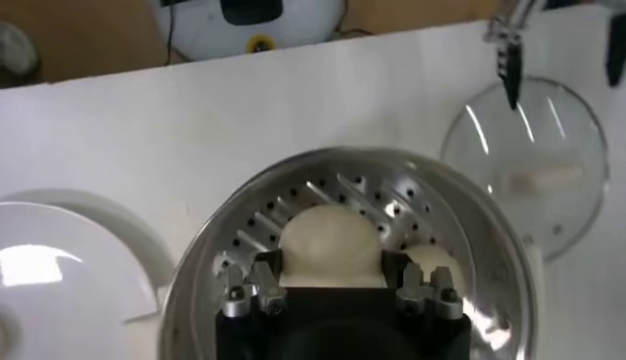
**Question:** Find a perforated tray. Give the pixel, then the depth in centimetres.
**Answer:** column 342, row 192, 30.7 cm

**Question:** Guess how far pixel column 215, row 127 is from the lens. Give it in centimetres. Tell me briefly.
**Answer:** Roughly 42.9 cm from the viewpoint.

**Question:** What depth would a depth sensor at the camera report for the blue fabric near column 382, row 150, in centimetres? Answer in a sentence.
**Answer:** No blue fabric in view, so I can't say.

